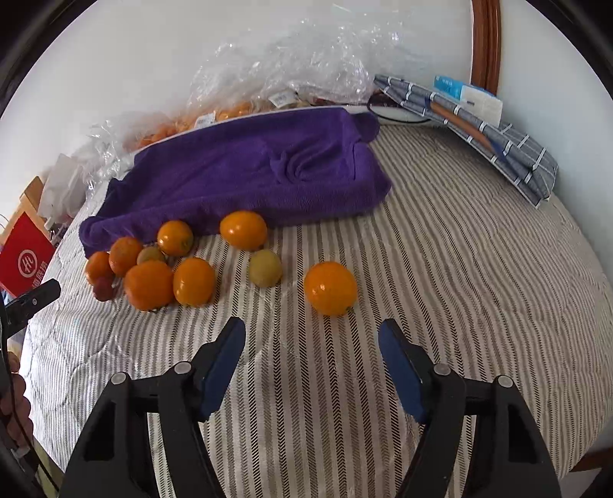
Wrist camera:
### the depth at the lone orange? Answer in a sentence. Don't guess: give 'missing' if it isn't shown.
The camera sees the lone orange at a depth of 13.4cm.

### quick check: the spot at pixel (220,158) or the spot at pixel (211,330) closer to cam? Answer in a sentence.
Measured from the camera, the closer of the spot at pixel (220,158) and the spot at pixel (211,330) is the spot at pixel (211,330).

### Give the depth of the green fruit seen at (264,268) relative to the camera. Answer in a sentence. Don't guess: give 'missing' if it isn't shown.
The camera sees the green fruit seen at (264,268) at a depth of 15.5cm.

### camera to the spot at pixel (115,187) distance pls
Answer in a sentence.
The estimated depth of the spot at pixel (115,187) from the camera is 23.8cm.

